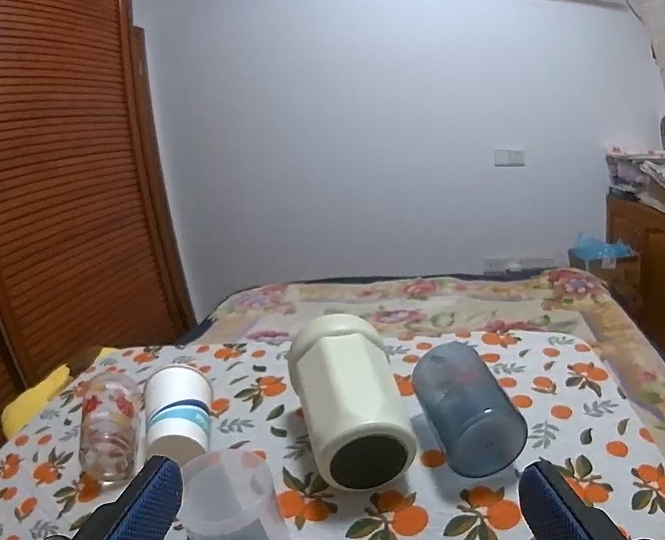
Q: Camera-to-pixel (211, 169) range?
A. 1.18 m
B. 2.34 m
A: B
Q: Camera-to-pixel (130, 81) range?
A. 2.09 m
B. 1.22 m
C. 0.71 m
D. 0.42 m
A: B
Q: Camera-to-pixel (436, 306) range?
A. 0.58 m
B. 0.27 m
C. 1.26 m
A: C
Q: Camera-to-pixel (86, 124) range?
A. 0.53 m
B. 1.04 m
A: B
